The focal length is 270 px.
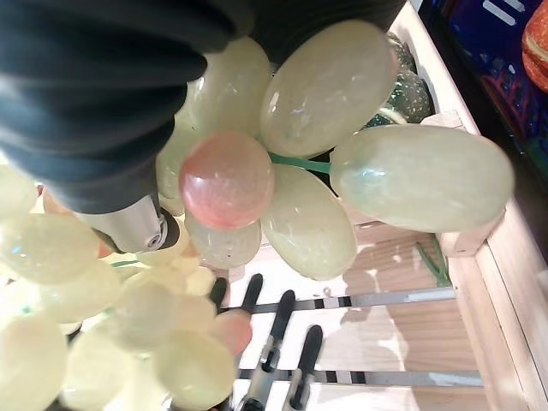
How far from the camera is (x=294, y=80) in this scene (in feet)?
0.222

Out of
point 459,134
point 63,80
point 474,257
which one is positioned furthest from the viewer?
point 474,257

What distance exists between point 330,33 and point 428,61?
235 mm

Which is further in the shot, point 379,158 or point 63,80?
point 379,158

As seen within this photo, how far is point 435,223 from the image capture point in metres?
0.069

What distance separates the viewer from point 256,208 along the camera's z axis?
7.2 centimetres

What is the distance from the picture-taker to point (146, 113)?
0.052m

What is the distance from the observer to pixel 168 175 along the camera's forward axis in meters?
0.086

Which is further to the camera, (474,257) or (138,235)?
(474,257)

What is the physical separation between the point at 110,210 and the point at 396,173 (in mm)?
72

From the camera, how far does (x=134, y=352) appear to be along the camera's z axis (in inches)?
3.52

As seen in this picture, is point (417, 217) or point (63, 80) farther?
point (417, 217)

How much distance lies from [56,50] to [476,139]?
0.276 feet

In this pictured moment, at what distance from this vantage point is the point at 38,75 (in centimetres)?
3.8

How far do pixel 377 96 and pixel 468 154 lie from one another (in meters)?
0.025

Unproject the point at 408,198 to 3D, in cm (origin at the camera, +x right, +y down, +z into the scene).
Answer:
(3.6, -0.5, 6.8)

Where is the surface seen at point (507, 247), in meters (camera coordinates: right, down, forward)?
(0.163, 0.019, 0.181)

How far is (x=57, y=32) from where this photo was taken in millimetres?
35

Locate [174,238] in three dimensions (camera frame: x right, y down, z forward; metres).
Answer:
(-0.032, 0.007, 0.098)

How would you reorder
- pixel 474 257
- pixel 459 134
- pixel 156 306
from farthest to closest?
pixel 474 257 → pixel 156 306 → pixel 459 134

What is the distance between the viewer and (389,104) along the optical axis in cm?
23.0

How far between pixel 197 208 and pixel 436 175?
59 millimetres

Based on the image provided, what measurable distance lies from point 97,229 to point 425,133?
0.091 metres
